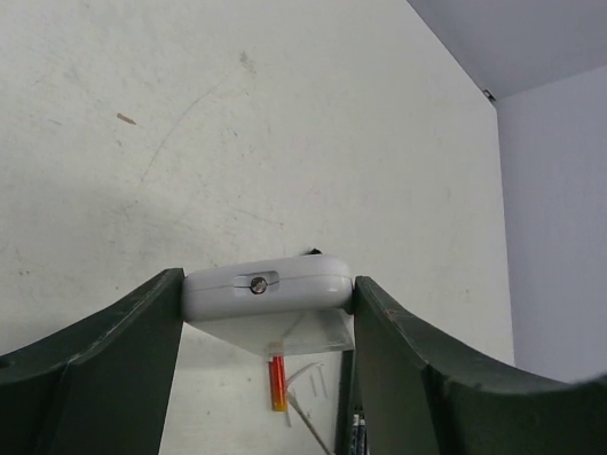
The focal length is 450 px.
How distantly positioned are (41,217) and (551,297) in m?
0.777

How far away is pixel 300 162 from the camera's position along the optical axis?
39.8 cm

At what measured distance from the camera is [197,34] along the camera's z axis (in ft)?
1.073

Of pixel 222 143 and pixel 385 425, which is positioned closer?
pixel 385 425

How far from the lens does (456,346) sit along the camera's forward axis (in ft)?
0.293

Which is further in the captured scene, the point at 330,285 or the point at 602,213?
the point at 602,213

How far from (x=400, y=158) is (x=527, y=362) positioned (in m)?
0.456

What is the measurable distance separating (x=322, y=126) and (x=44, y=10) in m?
0.250

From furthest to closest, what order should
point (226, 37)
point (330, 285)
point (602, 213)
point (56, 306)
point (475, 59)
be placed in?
point (475, 59), point (602, 213), point (226, 37), point (56, 306), point (330, 285)

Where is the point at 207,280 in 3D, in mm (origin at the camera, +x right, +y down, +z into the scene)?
(-29, 16, 134)

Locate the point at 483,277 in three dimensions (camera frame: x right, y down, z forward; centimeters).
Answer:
(27.5, 7.7, 69.9)

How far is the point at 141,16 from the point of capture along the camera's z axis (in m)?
0.291

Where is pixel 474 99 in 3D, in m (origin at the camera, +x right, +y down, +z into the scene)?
(0.296, -0.222, 0.793)

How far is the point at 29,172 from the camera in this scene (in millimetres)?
224

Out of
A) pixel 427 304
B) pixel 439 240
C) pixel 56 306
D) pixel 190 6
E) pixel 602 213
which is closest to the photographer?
pixel 56 306

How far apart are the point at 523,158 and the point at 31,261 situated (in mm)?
847

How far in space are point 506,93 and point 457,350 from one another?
3.027 ft

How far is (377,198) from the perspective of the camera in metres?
0.488

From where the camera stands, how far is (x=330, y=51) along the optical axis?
0.461 metres

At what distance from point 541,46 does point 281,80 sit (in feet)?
1.894

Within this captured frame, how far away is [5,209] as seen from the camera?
21.3 cm

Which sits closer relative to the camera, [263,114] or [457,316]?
[263,114]

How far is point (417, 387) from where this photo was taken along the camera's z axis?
74 millimetres
